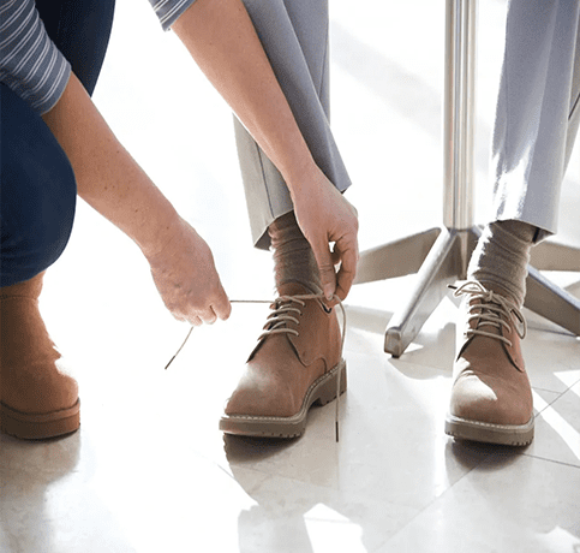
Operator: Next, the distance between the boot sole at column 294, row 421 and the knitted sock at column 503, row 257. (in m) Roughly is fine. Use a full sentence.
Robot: distance from the boot sole at column 294, row 421 to the knitted sock at column 503, row 257 is roughly 0.4 m
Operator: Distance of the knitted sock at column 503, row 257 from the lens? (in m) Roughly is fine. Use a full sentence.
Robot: The knitted sock at column 503, row 257 appears at a camera distance of 2.0 m.
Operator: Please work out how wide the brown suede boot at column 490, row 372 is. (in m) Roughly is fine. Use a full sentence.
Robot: In reality, the brown suede boot at column 490, row 372 is 0.1 m wide.
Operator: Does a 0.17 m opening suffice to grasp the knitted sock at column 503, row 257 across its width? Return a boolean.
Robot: True
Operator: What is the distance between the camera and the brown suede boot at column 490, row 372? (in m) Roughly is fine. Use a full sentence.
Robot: In camera coordinates, the brown suede boot at column 490, row 372 has a depth of 1.9 m.
